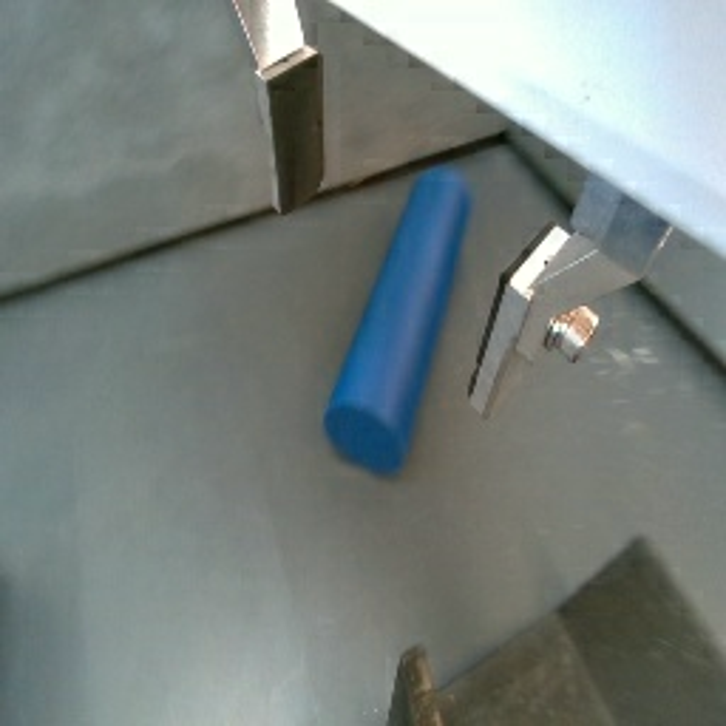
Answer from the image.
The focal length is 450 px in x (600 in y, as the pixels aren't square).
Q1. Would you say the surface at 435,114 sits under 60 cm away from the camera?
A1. yes

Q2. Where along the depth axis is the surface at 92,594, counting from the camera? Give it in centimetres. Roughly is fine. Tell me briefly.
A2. 19 cm or so.

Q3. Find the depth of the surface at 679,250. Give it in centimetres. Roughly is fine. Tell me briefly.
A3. Roughly 26 cm from the viewpoint.

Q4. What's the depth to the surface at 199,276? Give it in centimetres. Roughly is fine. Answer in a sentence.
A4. Its depth is about 29 cm.

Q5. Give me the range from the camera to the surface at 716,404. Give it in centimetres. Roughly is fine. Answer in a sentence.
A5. I'd say 24 cm.

